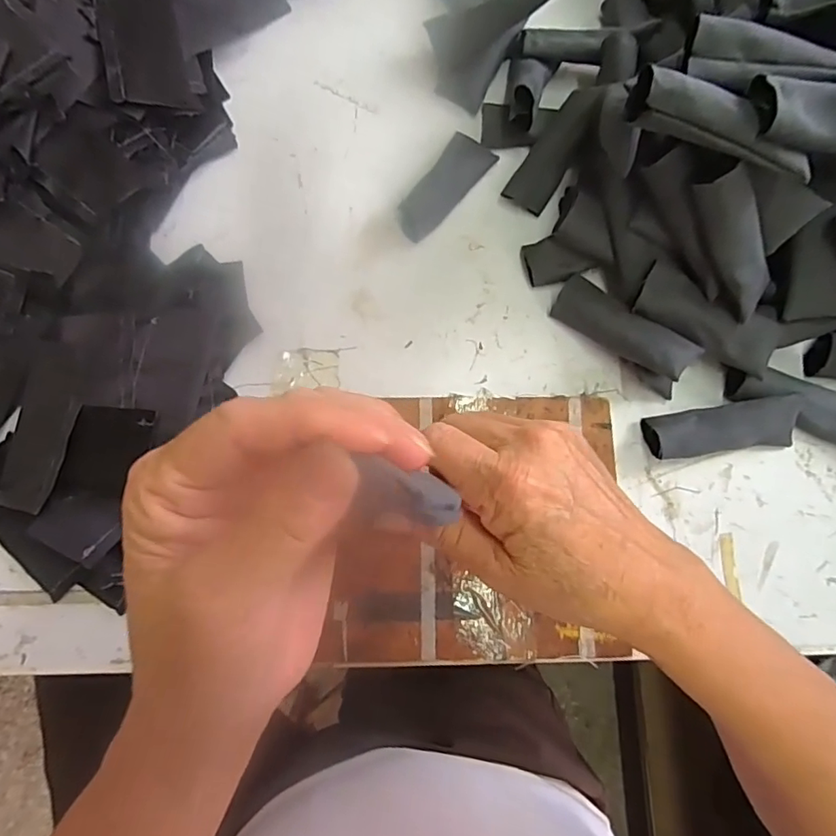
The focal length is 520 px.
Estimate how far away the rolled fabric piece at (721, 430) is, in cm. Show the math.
Opposite edges: (642, 437), (796, 419)
Actual size: about 11.0 cm
Apparent size = sqrt((796 - 642)^2 + (437 - 419)^2) = 155 px
Depth = focal length * actual size / apparent size = 520 * 11.0 / 155 = 36.9 cm
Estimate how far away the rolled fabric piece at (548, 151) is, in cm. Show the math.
Opposite edges: (596, 85), (519, 206)
Actual size: about 11.4 cm
Apparent size = sqrt((596 - 519)^2 + (206 - 85)^2) = 143 px
Depth = focal length * actual size / apparent size = 520 * 11.4 / 143 = 41.5 cm
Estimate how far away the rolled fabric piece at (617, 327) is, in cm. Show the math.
Opposite edges: (559, 292), (686, 368)
Actual size: about 10.8 cm
Apparent size = sqrt((686 - 559)^2 + (368 - 292)^2) = 148 px
Depth = focal length * actual size / apparent size = 520 * 10.8 / 148 = 37.9 cm
